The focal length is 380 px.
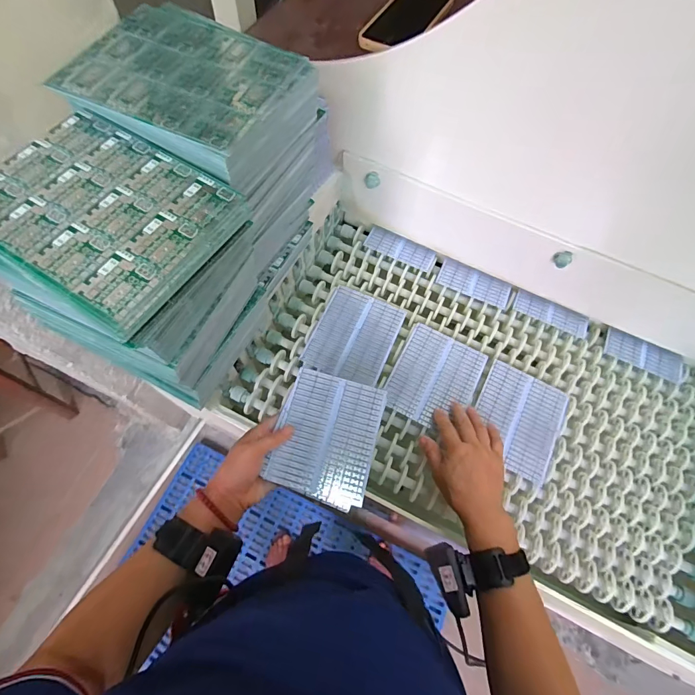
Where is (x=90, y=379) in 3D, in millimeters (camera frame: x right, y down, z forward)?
(-567, 69, 848)

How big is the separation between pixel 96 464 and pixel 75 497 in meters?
0.115

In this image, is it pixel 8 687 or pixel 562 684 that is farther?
pixel 562 684

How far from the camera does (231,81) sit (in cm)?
33.9

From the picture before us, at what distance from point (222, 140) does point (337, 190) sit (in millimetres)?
340

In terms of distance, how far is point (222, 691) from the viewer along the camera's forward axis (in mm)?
218

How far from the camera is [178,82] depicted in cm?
33.3

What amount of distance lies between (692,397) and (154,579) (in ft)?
2.507

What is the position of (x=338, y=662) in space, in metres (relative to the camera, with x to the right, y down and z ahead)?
(-0.006, 0.211, 0.257)

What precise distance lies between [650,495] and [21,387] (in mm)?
1613

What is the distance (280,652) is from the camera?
25.2cm

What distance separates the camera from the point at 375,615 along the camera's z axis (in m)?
0.354

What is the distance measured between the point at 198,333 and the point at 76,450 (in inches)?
51.01

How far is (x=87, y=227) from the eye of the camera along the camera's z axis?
292 millimetres

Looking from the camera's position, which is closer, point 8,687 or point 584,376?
point 8,687

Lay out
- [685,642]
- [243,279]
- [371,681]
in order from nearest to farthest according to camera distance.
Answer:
[371,681] < [243,279] < [685,642]

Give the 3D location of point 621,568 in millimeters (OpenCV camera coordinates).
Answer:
(358, 289, 503)

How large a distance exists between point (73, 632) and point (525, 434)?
55.7 cm

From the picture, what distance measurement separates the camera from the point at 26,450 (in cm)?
129.1

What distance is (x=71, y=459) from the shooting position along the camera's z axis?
131.1cm

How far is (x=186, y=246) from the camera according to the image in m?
0.290

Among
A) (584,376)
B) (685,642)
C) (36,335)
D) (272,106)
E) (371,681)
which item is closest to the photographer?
(371,681)
